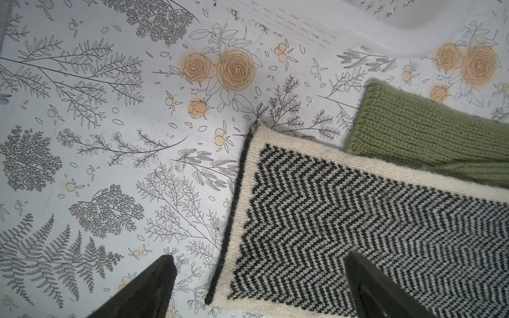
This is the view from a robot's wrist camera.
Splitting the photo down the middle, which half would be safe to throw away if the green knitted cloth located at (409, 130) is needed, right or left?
left
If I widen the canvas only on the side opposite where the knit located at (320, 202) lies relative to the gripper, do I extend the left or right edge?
left
